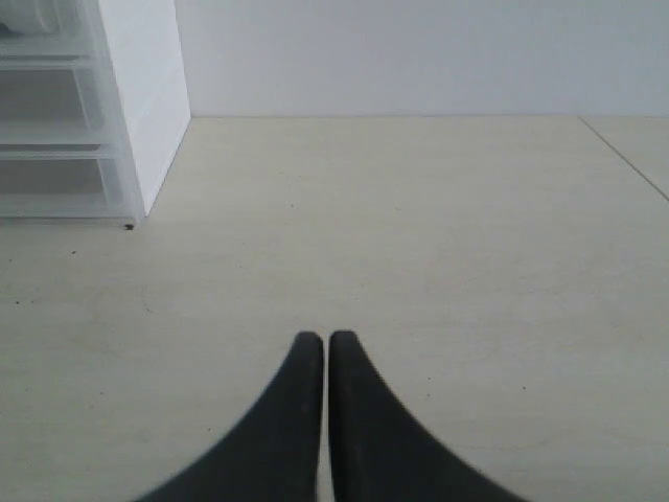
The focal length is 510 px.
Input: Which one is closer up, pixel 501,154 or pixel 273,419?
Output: Pixel 273,419
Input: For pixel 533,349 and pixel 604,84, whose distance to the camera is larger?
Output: Pixel 604,84
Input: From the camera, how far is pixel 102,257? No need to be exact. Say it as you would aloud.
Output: Forty-three centimetres
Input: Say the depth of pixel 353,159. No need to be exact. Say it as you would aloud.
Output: Fifty-eight centimetres
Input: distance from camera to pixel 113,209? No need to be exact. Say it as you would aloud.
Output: Forty-seven centimetres
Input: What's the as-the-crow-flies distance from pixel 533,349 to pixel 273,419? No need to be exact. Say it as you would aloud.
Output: Thirty-one centimetres
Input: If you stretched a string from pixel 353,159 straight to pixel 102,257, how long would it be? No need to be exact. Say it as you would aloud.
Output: Twenty-eight centimetres
